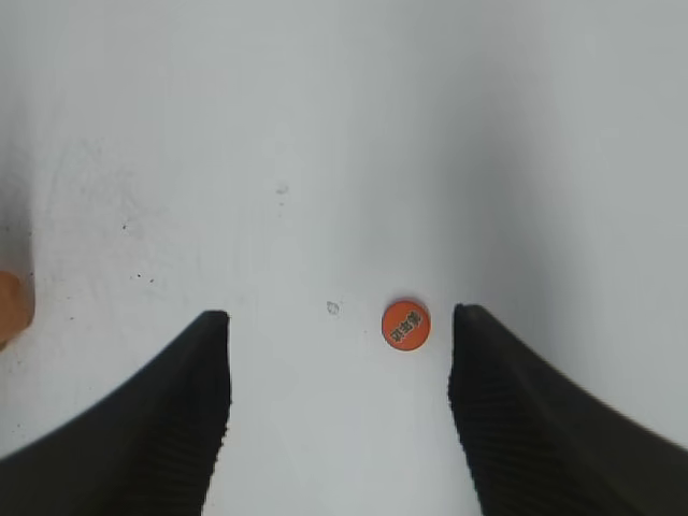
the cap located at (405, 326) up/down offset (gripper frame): Down 10.3cm
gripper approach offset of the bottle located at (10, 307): 20.3cm
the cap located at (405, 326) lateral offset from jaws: Right 4.1cm
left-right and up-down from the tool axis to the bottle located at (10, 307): Left 21.2cm, down 11.1cm
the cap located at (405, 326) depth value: 31.1cm
